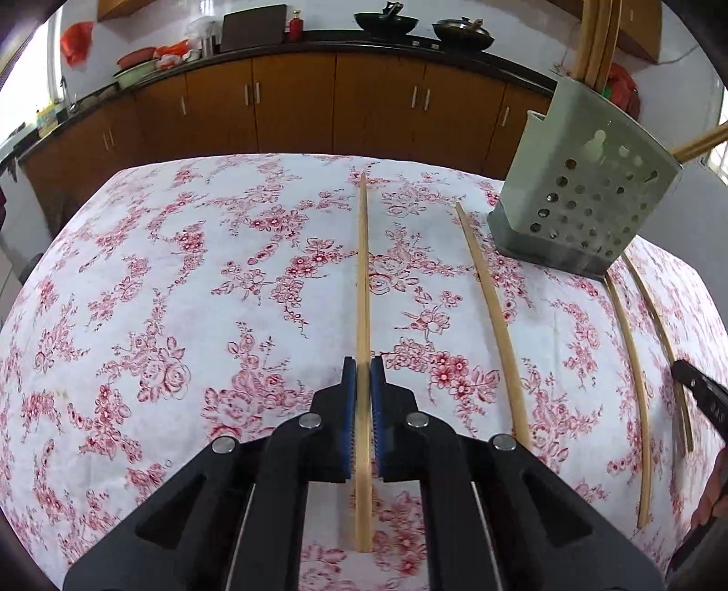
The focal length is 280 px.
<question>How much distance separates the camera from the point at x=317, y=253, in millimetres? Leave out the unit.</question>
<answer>177</answer>
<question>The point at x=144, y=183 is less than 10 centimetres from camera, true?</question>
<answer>no</answer>
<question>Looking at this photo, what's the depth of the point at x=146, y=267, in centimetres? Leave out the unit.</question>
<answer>15.8</answer>
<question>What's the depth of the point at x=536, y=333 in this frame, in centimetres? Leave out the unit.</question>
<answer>15.1</answer>
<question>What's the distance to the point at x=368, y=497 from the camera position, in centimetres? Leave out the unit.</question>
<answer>9.3</answer>
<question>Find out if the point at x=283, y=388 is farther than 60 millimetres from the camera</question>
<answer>yes</answer>
